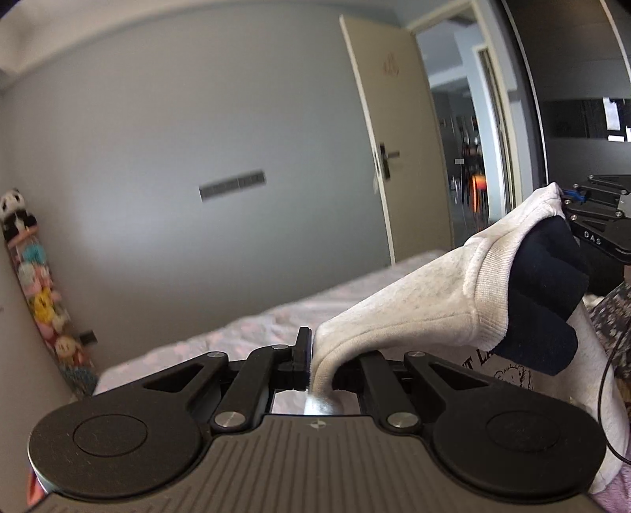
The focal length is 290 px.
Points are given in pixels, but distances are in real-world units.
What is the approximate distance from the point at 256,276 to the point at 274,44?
164.7 cm

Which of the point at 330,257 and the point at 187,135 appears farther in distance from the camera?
the point at 330,257

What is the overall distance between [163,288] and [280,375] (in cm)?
193.0

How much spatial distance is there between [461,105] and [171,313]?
4.174 meters

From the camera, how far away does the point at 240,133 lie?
5.615 ft

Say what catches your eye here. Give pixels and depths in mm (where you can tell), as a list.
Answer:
- pale pink patterned cover (245,336): 1056 mm
- panda (17,218)
- cream door (398,150): 1956 mm
- light grey sweatshirt (426,292)

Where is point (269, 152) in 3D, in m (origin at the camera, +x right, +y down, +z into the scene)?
(-0.302, -0.704, 1.801)

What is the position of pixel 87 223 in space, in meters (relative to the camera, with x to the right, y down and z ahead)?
(-1.496, -0.245, 1.477)

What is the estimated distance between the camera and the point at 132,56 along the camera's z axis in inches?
51.79

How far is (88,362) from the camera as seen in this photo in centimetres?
151.8

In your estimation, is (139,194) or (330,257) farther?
(330,257)

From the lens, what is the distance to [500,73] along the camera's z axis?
1.409m

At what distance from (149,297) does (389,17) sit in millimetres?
2938

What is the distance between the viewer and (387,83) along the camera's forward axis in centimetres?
181.1

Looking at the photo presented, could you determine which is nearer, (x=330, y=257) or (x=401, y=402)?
(x=401, y=402)

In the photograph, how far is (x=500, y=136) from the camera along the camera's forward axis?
2.499 meters

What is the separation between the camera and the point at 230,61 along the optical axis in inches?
61.68

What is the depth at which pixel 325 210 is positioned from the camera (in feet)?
6.585
